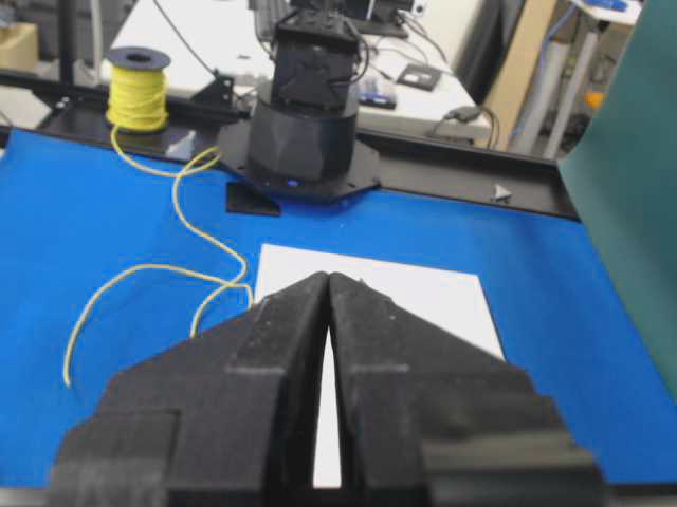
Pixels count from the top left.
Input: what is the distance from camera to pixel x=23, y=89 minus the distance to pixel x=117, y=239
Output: 0.279 metres, approximately.
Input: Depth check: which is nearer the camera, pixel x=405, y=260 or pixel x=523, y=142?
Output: The closer one is pixel x=405, y=260.
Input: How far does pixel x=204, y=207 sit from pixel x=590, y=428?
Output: That's roughly 0.432 metres.
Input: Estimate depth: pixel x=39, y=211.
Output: 0.667 metres from the camera.
